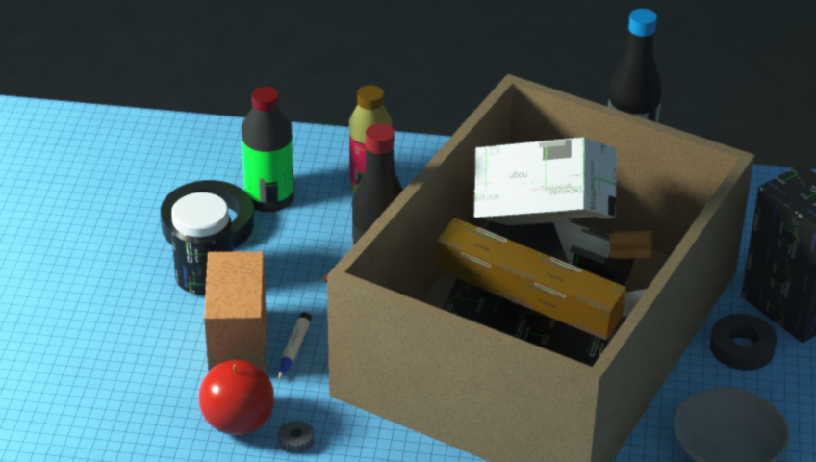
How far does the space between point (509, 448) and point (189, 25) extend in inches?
74.85

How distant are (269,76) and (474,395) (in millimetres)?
1714

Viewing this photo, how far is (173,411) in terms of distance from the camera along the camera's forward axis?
2.069m

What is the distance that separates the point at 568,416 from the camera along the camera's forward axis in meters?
1.920

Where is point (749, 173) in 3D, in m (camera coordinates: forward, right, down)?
(2.143, 0.370, -0.062)

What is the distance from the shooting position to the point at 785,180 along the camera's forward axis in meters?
2.119

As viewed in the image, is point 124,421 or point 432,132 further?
point 432,132

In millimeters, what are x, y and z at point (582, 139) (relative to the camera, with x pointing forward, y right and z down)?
(2023, 179, -94)

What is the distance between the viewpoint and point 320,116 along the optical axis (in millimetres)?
3503

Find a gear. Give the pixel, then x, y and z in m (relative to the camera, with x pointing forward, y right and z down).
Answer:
(300, 434), at (2.038, -0.111, 0.210)

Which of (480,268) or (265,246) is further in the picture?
(265,246)

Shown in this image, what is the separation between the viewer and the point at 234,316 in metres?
2.051

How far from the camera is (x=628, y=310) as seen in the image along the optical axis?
2.151 m

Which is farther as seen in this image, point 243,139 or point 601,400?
point 243,139

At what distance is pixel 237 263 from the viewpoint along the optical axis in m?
2.115

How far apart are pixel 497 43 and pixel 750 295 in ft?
5.108

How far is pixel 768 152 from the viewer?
3.438 meters

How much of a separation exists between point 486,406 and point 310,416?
204 mm

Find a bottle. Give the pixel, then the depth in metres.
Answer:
[267,153], 2.264 metres
